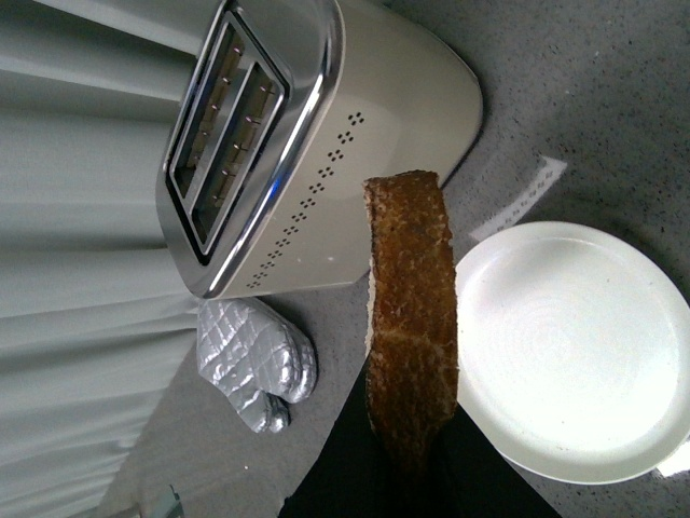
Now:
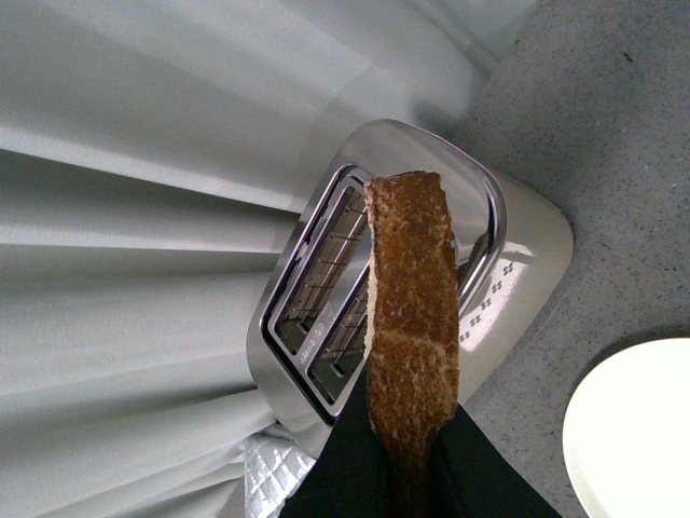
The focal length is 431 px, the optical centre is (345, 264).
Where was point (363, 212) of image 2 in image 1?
[245, 54]
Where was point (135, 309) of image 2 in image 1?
[45, 141]
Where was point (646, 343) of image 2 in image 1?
[523, 225]
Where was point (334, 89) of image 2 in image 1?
out of view
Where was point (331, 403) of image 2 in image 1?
[204, 241]
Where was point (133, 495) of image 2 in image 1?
[89, 323]
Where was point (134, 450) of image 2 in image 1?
[78, 281]
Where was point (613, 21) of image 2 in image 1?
out of view
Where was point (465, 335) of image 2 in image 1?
[320, 188]
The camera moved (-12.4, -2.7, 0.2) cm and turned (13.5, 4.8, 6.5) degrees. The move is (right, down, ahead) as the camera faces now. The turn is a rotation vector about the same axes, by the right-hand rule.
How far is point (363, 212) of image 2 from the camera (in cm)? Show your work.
Match in image 1: (245, 54)
Lens distortion: small
Without the rotation = (245, 54) rotated by (-13.5, -4.8, -6.5) degrees = (199, 179)
Shift in x = 199 - 363 = -164 px
Pixels from centre = 199 - 345 = -146 px
Depth = (focal length · move right - pixels from centre · move ahead) / shift = (431 · (-12.4) - (-146) · 0.2) / (-164) = (-5344.4 - (-29.2)) / (-164) = -5315.2 / (-164) = 32.4 cm
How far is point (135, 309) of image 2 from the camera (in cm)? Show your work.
Match in image 1: (45, 141)
Lens distortion: small
Without the rotation = (45, 141) rotated by (-13.5, -4.8, -6.5) degrees = (-9, 279)
Shift in x = -9 - 135 = -144 px
Pixels from centre = -9 - 345 = -354 px
Depth = (focal length · move right - pixels from centre · move ahead) / shift = (431 · (-12.4) - (-354) · 0.2) / (-144) = (-5344.4 - (-70.8)) / (-144) = -5273.6 / (-144) = 36.6 cm
